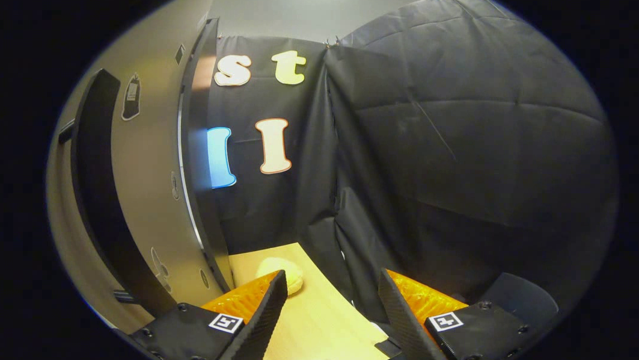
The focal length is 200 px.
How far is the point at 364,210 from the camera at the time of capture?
86.0 centimetres

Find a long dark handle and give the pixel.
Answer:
[97, 183]

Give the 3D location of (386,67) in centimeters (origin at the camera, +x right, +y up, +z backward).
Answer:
(24.9, 50.4, -59.3)

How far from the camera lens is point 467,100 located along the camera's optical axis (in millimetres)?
363

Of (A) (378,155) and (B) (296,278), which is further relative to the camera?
(A) (378,155)

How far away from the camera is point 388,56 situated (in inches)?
22.60

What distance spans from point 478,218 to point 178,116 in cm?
75.3

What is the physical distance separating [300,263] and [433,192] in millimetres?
578

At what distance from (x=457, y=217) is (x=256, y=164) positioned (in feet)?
2.80

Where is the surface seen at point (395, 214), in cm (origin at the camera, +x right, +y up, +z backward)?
(29.7, -15.0, -69.3)

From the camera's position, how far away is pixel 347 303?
0.46 m

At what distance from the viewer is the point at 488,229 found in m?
0.37

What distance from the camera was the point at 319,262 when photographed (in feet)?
3.26

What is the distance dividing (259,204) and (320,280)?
0.51 metres

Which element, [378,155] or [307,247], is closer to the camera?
[378,155]

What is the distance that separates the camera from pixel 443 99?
0.43 m

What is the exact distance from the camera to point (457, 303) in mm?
66

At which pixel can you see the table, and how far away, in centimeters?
(318,332), 35.6 centimeters

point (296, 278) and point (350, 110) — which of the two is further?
point (350, 110)
